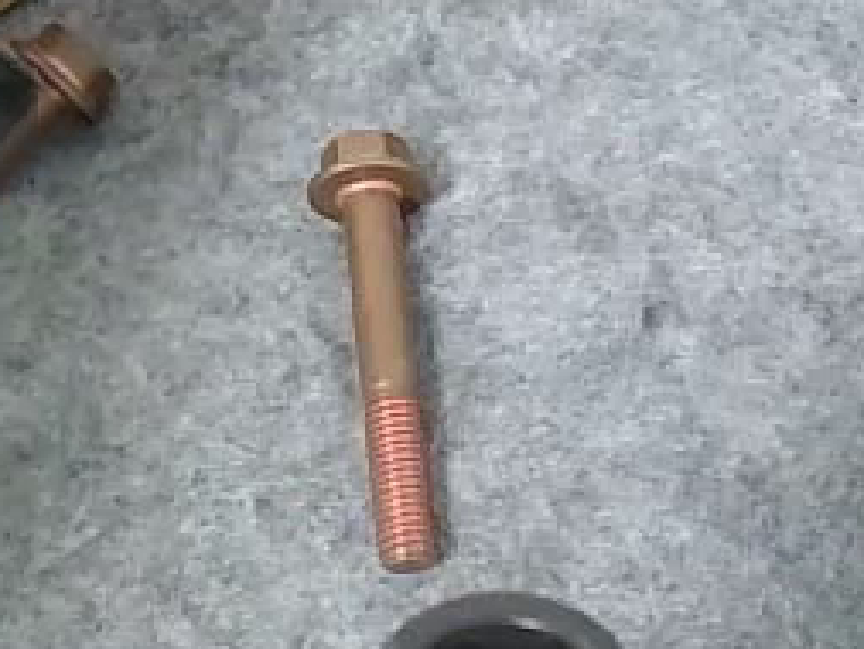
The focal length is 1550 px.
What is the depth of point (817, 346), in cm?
23.9
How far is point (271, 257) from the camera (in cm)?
26.8
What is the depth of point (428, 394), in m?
0.25
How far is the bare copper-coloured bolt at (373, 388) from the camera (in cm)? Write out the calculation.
Real span ≈ 7.2 cm
Endpoints: (366, 131), (379, 561)
Apparent span = √((379 − 366)² + (561 − 131)²) = 430 px
Distance from the camera = focal length × real span / apparent span = 1550 × 7.2 / 430 = 26.0 cm
